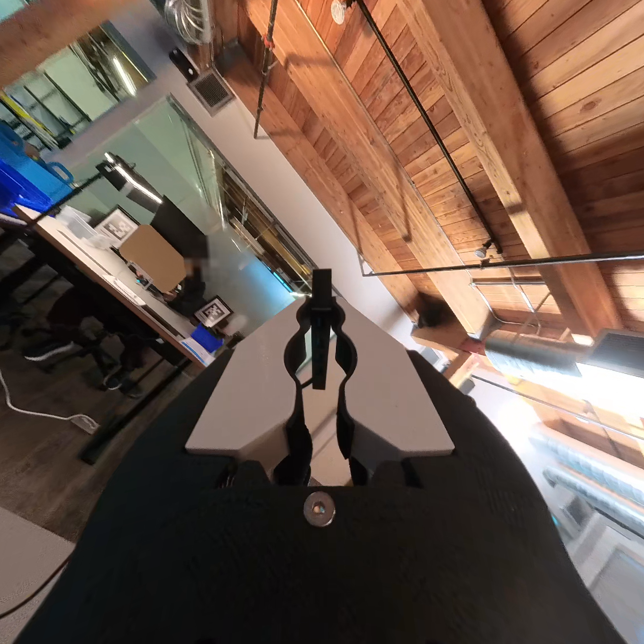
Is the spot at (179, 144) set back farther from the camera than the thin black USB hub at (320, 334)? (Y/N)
Y
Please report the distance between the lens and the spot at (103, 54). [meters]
3.179
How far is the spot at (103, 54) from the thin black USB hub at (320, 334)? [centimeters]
507.6
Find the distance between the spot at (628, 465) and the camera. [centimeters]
306.6
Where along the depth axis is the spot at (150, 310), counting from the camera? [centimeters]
163.1
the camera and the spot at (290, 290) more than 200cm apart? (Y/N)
Y
